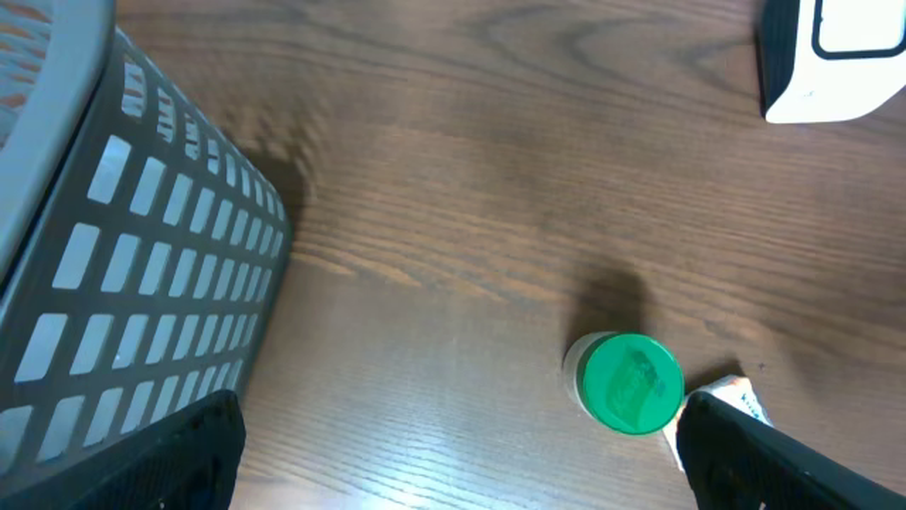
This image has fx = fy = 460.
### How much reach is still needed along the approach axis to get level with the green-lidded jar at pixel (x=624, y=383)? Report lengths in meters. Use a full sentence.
The forward offset of the green-lidded jar at pixel (x=624, y=383) from the gripper's fingertips along the gripper's pointing direction is 0.163 meters.

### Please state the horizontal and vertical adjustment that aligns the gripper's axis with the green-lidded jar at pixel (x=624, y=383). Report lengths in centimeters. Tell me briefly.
You'd move 11.1 centimeters right and 13.5 centimeters down.

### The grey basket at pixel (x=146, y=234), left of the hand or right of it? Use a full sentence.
Measured against the claw, the grey basket at pixel (x=146, y=234) lies left.

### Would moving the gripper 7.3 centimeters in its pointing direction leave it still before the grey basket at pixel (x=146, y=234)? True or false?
True

